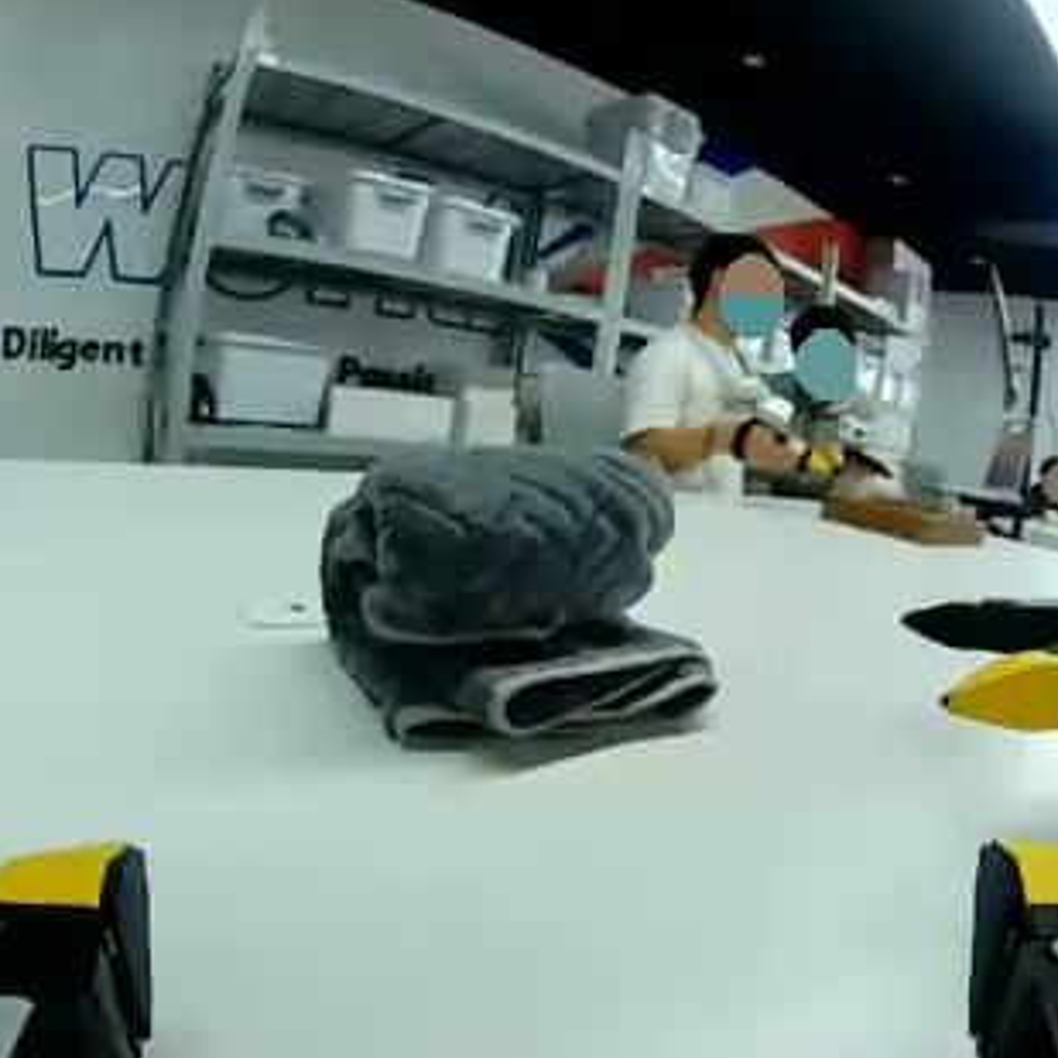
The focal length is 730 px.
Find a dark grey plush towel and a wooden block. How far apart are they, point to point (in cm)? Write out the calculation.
Dark grey plush towel: pixel (487, 570), depth: about 25.3 cm
Wooden block: pixel (891, 518), depth: about 126.7 cm
Gap across the image: about 66.7 cm
Depth gap = 126.7 - 25.3 = 101.4 cm
Straight-line distance = sqrt(gap across the image^2 + depth gap^2) = sqrt(66.7^2 + 101.4^2) = 121.4 cm
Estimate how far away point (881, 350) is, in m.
4.51
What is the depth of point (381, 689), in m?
0.26
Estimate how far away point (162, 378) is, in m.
2.18
